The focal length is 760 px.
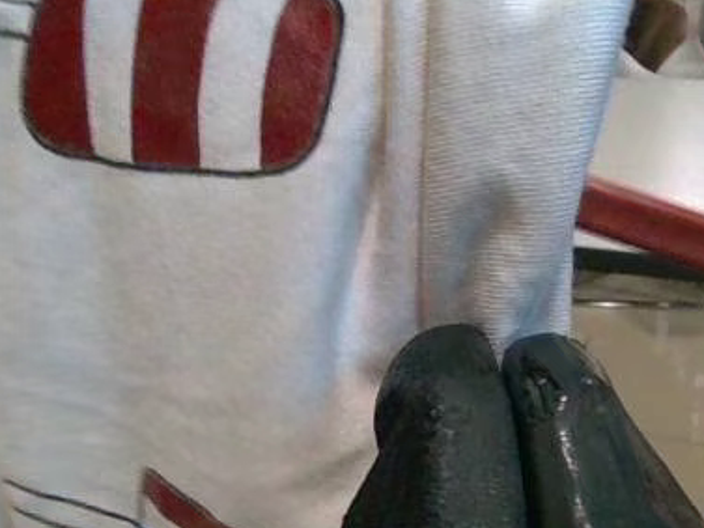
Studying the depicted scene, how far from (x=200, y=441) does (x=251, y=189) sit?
0.152 ft

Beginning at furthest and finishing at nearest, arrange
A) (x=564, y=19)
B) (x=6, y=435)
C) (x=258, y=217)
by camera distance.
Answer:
1. (x=6, y=435)
2. (x=258, y=217)
3. (x=564, y=19)

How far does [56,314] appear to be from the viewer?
143 millimetres

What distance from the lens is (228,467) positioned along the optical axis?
0.423ft

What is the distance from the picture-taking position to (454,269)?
0.098 m

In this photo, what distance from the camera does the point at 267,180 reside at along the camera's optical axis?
0.113 metres

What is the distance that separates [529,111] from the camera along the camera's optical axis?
0.295ft

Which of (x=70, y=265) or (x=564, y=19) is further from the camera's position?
(x=70, y=265)

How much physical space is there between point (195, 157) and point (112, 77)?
0.067ft

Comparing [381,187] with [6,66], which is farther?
[6,66]

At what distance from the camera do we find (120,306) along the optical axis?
0.134m

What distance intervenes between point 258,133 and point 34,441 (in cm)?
8.7

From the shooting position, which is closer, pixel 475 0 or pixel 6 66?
pixel 475 0

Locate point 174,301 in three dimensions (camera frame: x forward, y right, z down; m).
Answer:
(0.125, -0.028, 0.006)

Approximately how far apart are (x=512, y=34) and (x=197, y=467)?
9.0 centimetres

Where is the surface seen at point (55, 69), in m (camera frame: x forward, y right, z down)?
(0.133, -0.048, -0.032)

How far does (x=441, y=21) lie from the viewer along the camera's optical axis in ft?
0.313

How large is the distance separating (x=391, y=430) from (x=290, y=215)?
4.4 cm

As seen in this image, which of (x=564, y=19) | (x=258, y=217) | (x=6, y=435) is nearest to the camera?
(x=564, y=19)

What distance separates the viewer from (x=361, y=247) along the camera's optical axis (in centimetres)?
11.1

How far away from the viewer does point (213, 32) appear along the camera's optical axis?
0.382ft

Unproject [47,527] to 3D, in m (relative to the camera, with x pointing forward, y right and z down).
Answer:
(0.166, -0.065, 0.057)

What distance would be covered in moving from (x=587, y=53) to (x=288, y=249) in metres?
0.049
